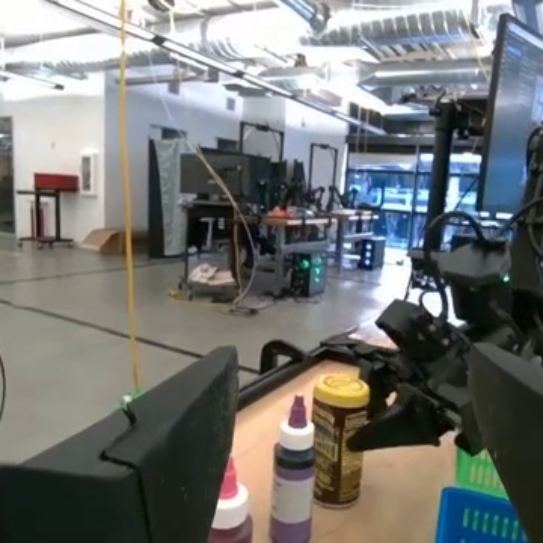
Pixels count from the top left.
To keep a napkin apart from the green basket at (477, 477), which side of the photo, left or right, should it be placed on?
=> Left
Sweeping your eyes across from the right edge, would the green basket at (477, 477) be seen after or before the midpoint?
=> Before
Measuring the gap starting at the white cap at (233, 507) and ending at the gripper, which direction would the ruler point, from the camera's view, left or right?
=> Right
